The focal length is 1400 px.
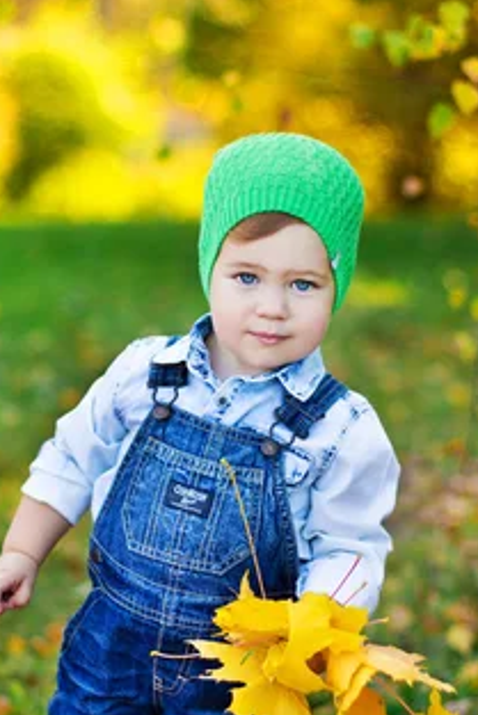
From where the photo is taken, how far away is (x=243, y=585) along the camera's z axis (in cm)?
218

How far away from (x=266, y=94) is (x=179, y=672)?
15186 mm

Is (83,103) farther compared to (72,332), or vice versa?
(83,103)

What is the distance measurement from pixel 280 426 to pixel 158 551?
1.00 ft

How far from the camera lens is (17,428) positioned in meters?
6.52

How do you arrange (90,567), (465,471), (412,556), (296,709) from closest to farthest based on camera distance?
(296,709)
(90,567)
(412,556)
(465,471)

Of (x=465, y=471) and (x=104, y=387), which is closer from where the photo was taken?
(x=104, y=387)

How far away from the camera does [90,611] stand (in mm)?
2521

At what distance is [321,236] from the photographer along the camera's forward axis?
2.40 metres

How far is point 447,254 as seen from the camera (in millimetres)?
11888

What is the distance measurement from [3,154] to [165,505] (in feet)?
56.9

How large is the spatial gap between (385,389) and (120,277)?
373 cm

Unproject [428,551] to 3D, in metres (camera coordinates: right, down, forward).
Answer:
(0.68, 0.70, 5.02)

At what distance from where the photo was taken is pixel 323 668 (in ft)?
7.19

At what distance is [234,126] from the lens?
1775cm

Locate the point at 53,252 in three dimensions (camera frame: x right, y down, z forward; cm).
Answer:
(-157, -89, 1192)

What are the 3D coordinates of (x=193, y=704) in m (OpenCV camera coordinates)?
(-0.08, 0.62, 2.47)

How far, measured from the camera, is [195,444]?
2.43 metres

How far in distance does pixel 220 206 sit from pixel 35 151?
679 inches

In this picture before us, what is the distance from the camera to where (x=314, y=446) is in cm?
242

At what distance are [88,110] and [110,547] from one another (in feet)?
56.5

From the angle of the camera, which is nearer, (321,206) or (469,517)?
(321,206)

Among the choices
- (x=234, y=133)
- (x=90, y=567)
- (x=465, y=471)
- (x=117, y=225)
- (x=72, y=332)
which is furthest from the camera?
(x=234, y=133)
